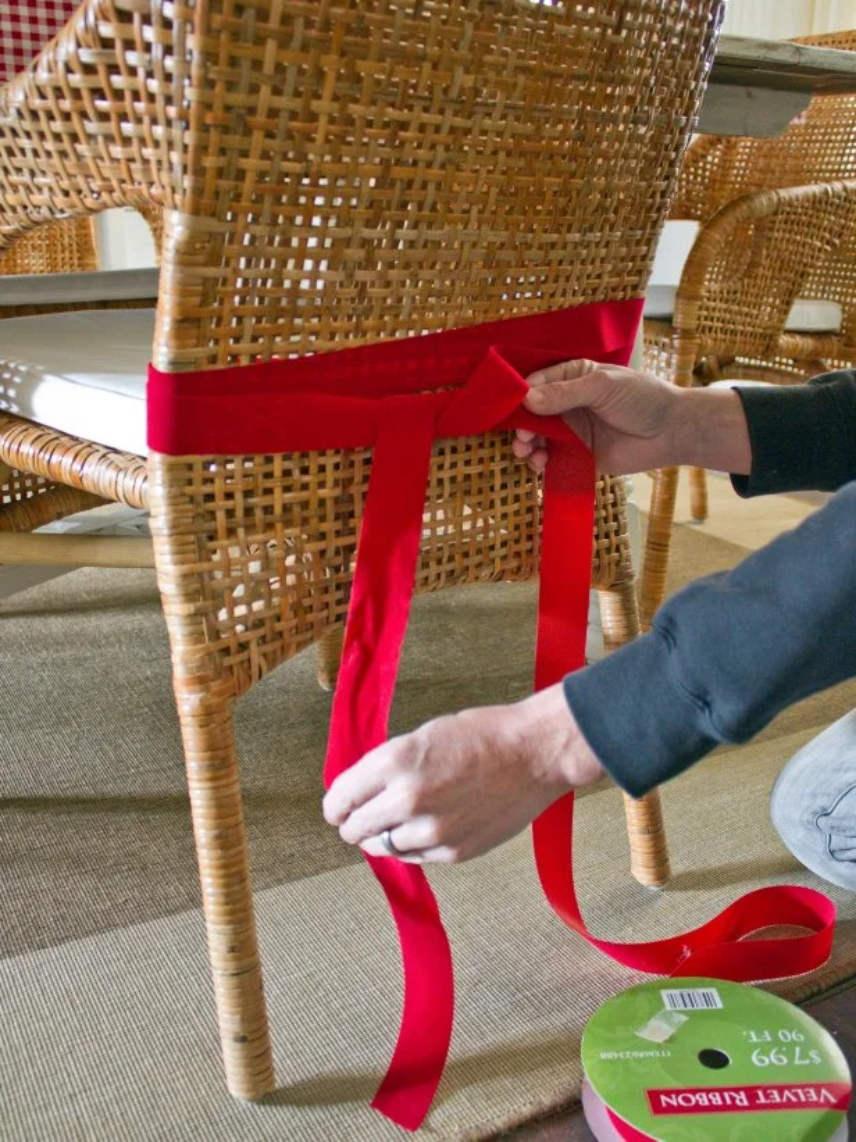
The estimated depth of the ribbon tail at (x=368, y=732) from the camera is 1.10 meters.
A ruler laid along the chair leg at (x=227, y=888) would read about 0.27 meters.
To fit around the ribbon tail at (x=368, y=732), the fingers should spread 0.04 meters.
